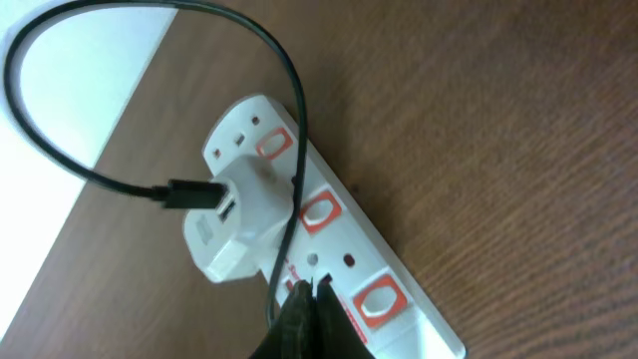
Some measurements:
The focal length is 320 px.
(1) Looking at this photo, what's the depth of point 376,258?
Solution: 0.157m
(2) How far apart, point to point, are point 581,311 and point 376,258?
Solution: 0.084m
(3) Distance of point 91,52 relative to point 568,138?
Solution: 0.405m
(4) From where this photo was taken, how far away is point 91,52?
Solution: 0.329m
